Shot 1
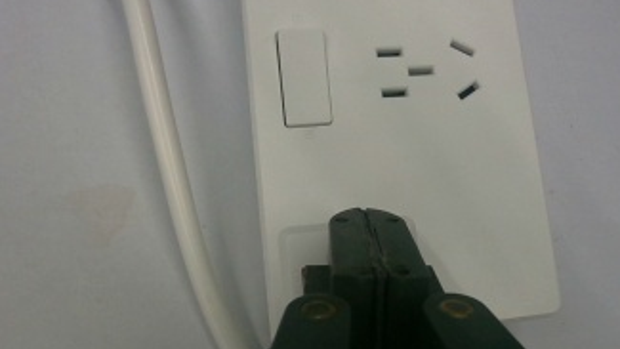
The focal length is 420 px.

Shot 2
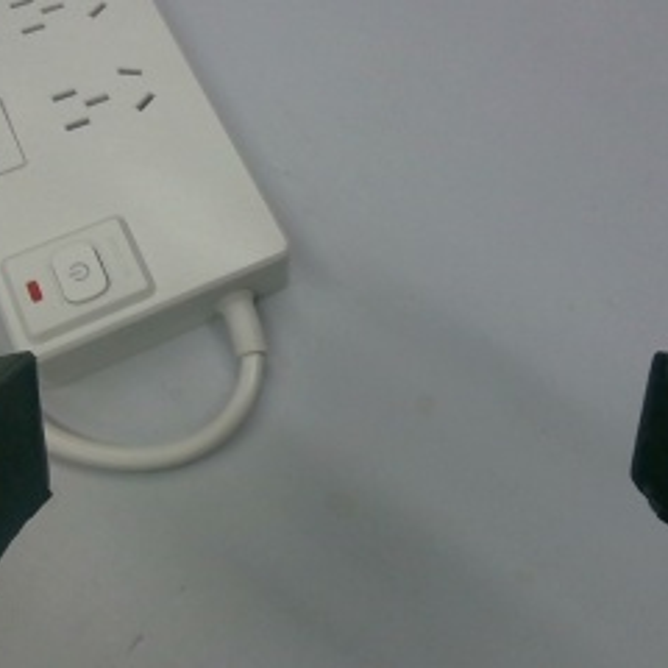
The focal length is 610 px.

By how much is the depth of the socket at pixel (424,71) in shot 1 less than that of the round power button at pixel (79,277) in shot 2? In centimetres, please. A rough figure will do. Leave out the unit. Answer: 5
